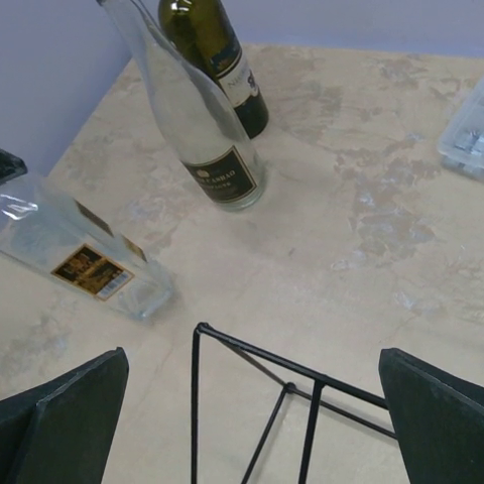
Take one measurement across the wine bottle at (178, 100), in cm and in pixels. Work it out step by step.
Real size ≈ 6.8 cm
Edge pixels: (154, 115), (211, 80)
Size in pixels = sqrt((211 - 154)^2 + (115 - 80)^2) = 67 px
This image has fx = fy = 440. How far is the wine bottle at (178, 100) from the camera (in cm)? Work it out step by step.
Distance from the camera = focal length * real size / size in pixels = 440 * 6.8 / 67 = 44.7 cm
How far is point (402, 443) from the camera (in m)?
0.123
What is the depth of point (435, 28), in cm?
56.4
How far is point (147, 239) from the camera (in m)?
0.605
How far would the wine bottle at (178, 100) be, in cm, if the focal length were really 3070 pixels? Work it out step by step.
Distance from the camera = focal length * real size / size in pixels = 3070 * 6.8 / 67 = 311.6 cm
